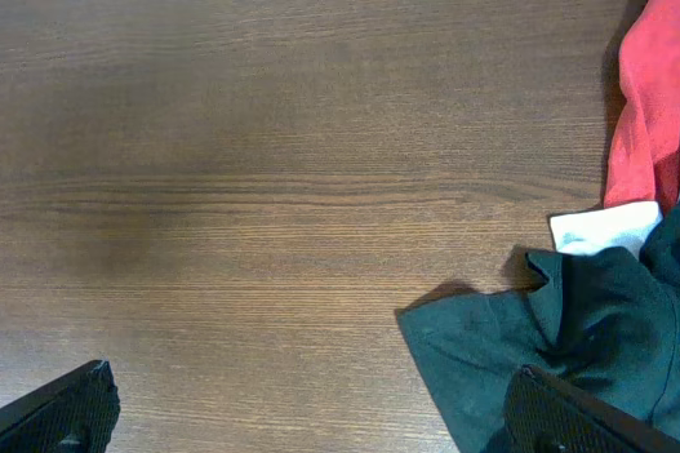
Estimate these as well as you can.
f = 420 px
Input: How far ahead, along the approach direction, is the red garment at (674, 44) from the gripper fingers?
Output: 31.5 cm.
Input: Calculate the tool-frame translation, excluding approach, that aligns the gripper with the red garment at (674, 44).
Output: 30.4 cm right, 6.9 cm up.
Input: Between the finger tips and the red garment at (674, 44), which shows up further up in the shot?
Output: The red garment at (674, 44).
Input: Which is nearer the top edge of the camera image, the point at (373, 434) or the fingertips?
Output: The fingertips.
